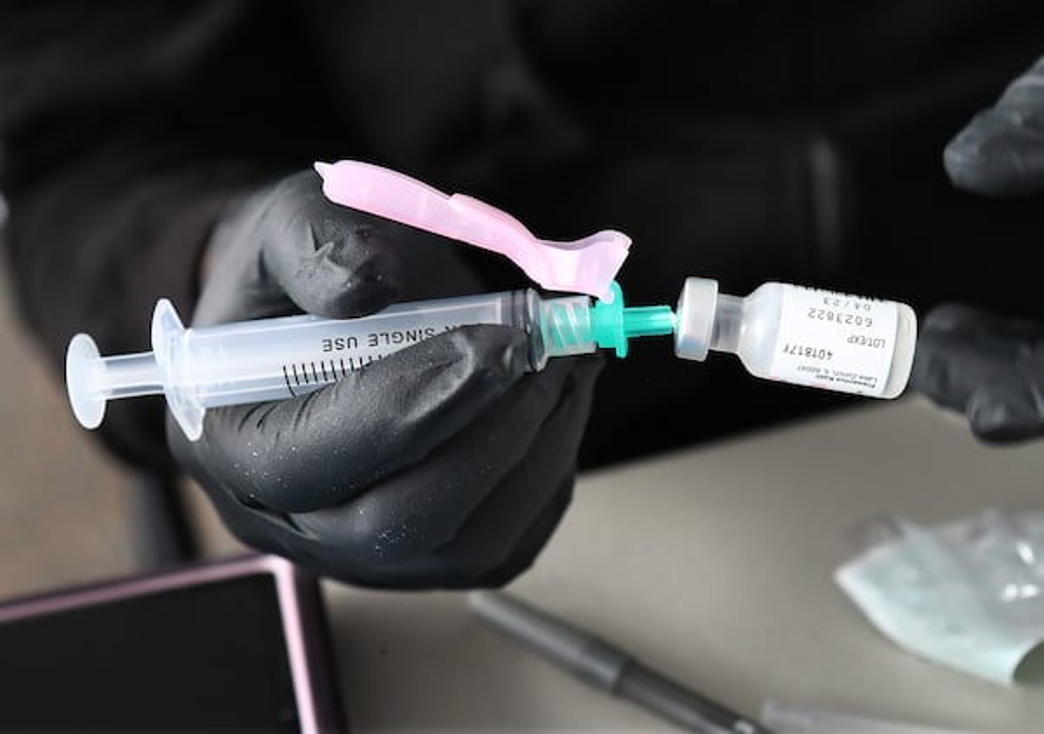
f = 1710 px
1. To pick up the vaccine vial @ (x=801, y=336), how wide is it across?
Approximately 0.6 inches
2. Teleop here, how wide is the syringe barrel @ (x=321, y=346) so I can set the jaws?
Approximately 0.5 inches
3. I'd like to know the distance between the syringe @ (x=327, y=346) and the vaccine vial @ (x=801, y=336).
Approximately 3.1 inches
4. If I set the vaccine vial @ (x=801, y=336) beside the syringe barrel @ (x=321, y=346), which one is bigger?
The syringe barrel
